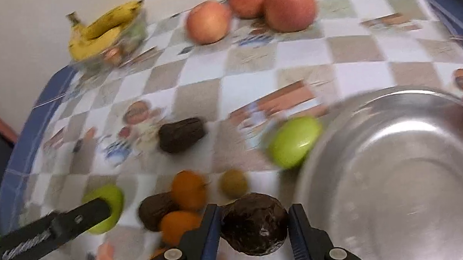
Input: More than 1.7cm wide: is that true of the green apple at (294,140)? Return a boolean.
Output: true
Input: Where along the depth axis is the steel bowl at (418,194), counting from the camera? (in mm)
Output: about 165mm
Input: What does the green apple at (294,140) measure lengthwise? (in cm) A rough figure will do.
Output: about 5cm
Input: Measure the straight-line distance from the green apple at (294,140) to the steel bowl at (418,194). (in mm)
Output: about 122mm
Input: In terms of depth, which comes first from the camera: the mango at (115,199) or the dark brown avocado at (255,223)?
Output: the dark brown avocado
